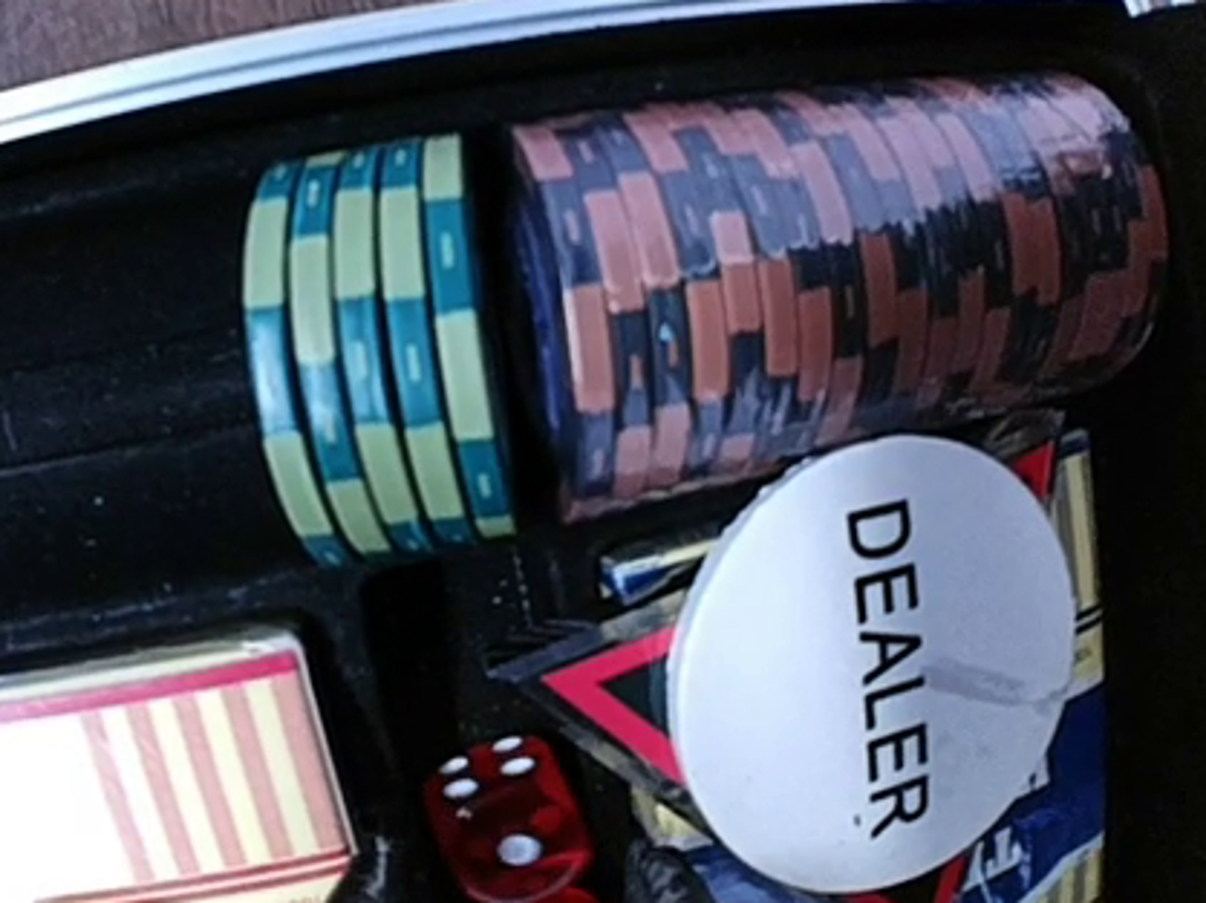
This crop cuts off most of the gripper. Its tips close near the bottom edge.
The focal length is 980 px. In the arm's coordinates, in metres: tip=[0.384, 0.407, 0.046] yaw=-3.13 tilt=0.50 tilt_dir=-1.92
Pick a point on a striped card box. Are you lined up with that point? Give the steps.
Striped card box: at (56, 794)
Spot straight below the gripper: (503, 853)
Gap right in the image ~ -0.048 m
Gap up in the image ~ 0.012 m
Image right, in the arm's axes = (cos(yaw), sin(yaw)) = (cos(-3.13), sin(-3.13)) = (-1.000, -0.012)
Image up, in the arm's axes = (-sin(yaw), cos(yaw)) = (0.012, -1.000)
Move = gap right * image right + gap up * image up = -0.048 * (-1.000, -0.012) + 0.012 * (0.012, -1.000) = (0.048, -0.011) m
New position = tip + move = (0.384, 0.407) + (0.048, -0.011) = (0.432, 0.396) m
Distance to move = sqrt(0.048**2 + (-0.011)**2) = 0.049 m
Lined up (within 0.02 m)? 0.049 >= 0.02, so no
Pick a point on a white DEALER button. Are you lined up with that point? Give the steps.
White DEALER button: at (881, 664)
Spot straight below the gripper: (503, 853)
Gap right in the image ~ 0.033 m
Gap up in the image ~ 0.025 m
Image right, in the arm's axes = (cos(yaw), sin(yaw)) = (cos(-3.13), sin(-3.13)) = (-1.000, -0.012)
Image up, in the arm's axes = (-sin(yaw), cos(yaw)) = (0.012, -1.000)
Move = gap right * image right + gap up * image up = 0.033 * (-1.000, -0.012) + 0.025 * (0.012, -1.000) = (-0.033, -0.025) m
New position = tip + move = (0.384, 0.407) + (-0.033, -0.025) = (0.351, 0.382) m
Distance to move = sqrt((-0.033)**2 + (-0.025)**2) = 0.041 m
Lined up (within 0.02 m)? 0.041 >= 0.02, so no
